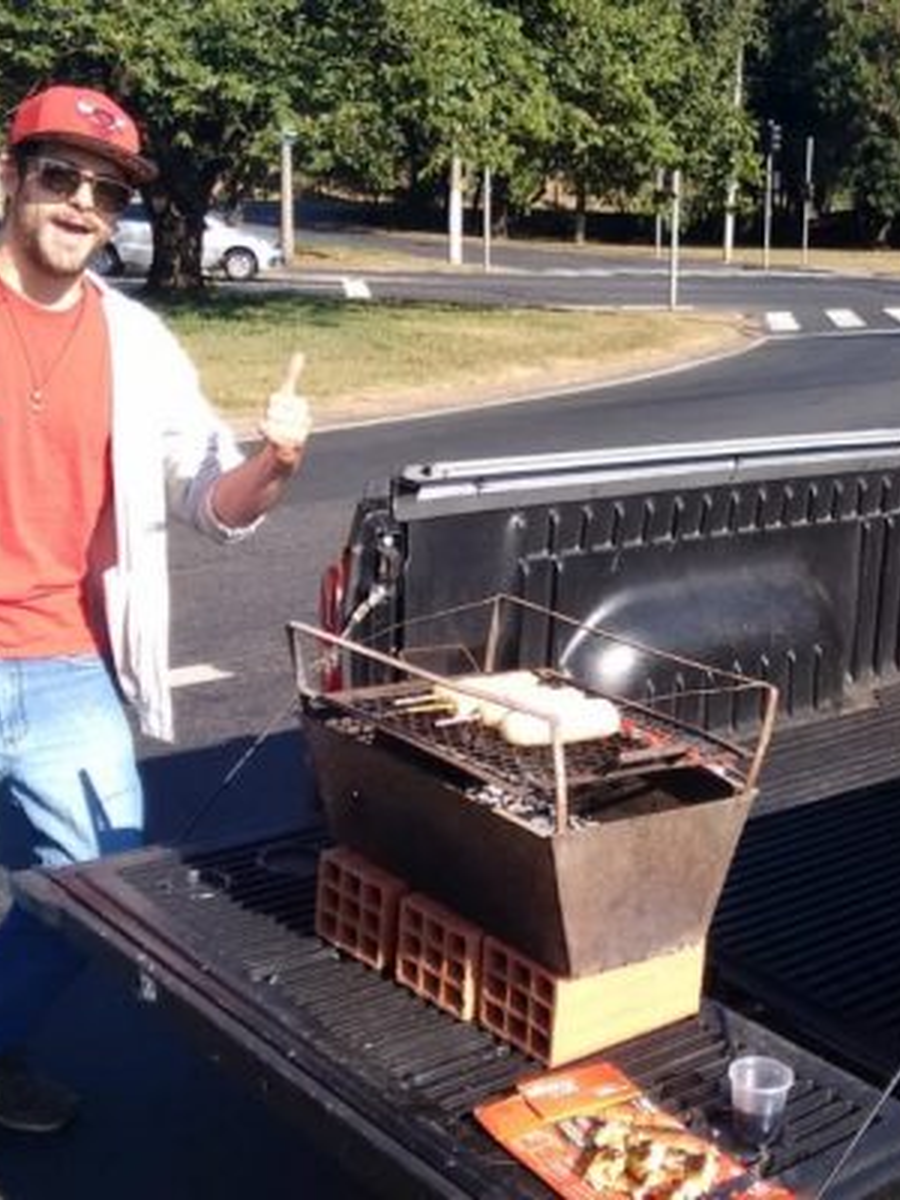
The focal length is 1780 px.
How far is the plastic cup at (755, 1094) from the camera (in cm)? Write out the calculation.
Endpoints: (759, 1053), (759, 1148)
Physical span ≈ 12.5 cm
Apparent span = 1148 − 1053 = 95 px
Distance = focal length × physical span ÷ apparent span = 1780 × 12.5 ÷ 95 = 234.2 cm
